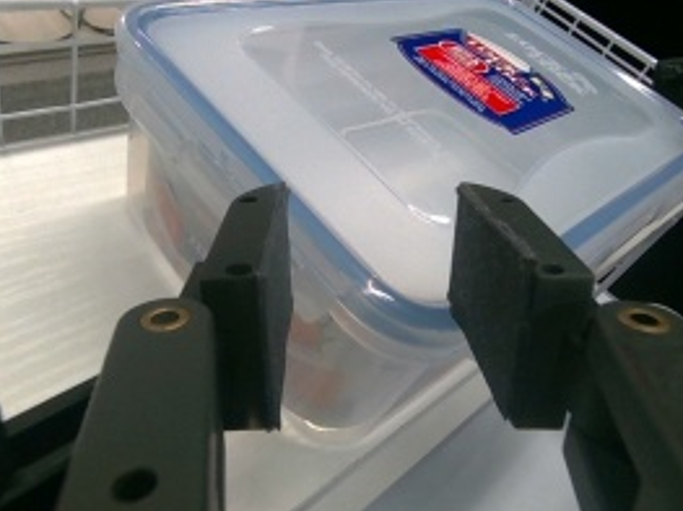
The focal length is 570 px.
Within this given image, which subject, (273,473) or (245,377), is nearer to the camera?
(245,377)

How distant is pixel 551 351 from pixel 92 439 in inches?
2.35

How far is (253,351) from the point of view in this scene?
0.273 feet

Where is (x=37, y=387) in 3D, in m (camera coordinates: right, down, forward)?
(-0.180, 0.078, 0.331)

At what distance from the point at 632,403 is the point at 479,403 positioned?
0.379 meters

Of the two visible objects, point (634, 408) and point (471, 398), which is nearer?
point (634, 408)

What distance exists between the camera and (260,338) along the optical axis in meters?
0.084

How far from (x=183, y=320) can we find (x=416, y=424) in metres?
0.343

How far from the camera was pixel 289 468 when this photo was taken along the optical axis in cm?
34.2

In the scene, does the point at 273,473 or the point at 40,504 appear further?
the point at 273,473

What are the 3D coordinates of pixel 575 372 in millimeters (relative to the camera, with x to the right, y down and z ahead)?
(33, 16, 80)

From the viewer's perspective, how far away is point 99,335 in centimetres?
36.7

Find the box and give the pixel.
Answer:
(409, 130)

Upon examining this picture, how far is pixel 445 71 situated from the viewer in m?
0.235

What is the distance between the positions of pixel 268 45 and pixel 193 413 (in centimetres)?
16.7

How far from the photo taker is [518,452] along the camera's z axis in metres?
0.424

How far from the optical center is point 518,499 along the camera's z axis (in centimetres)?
39.8

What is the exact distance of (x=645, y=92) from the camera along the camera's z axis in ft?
0.887
